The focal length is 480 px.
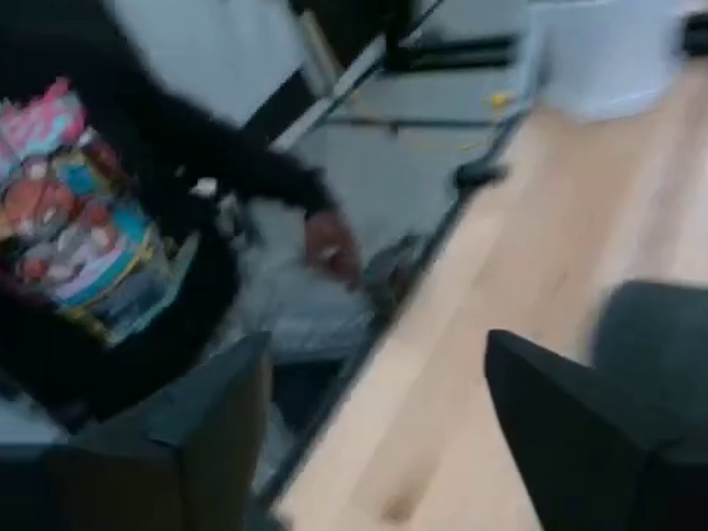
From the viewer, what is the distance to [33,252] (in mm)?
501

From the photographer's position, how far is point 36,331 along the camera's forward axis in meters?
0.535

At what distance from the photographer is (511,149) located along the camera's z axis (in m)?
0.571

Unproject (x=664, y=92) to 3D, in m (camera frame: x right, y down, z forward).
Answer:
(0.346, -0.193, 0.550)

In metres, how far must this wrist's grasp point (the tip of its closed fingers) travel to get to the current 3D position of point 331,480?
0.299

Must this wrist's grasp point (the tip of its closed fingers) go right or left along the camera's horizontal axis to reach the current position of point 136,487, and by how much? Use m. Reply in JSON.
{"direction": "left", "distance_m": 0.027}

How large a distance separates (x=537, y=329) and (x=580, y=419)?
34.5 centimetres

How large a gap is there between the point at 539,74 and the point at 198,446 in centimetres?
59.8

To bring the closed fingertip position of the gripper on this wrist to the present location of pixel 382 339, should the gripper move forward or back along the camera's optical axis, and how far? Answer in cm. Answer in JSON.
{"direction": "forward", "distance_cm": 33.6}

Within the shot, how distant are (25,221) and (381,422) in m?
0.424

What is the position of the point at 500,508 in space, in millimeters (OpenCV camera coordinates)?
(96, 159, 315)

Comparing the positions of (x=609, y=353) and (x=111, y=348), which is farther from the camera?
(x=111, y=348)

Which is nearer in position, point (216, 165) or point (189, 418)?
point (189, 418)

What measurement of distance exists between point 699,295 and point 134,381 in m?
0.598

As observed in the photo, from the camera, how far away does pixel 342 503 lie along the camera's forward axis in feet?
1.157

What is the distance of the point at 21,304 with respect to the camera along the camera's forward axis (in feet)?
1.704

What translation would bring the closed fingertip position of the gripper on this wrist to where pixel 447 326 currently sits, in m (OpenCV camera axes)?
(0.078, 0.035, 0.320)

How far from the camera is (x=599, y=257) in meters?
0.424

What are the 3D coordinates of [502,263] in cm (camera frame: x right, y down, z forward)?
(13.8, -0.2, 45.7)

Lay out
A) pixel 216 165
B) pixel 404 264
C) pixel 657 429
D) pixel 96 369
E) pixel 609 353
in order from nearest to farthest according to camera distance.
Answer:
pixel 657 429, pixel 609 353, pixel 404 264, pixel 96 369, pixel 216 165

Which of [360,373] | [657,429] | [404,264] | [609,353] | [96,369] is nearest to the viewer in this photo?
[657,429]

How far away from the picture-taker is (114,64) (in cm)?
58.0

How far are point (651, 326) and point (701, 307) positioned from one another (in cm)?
3.2

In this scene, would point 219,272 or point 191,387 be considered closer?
point 191,387

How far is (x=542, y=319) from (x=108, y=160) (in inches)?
19.62

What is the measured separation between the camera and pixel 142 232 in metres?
0.579

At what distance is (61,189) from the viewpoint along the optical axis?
20.10 inches
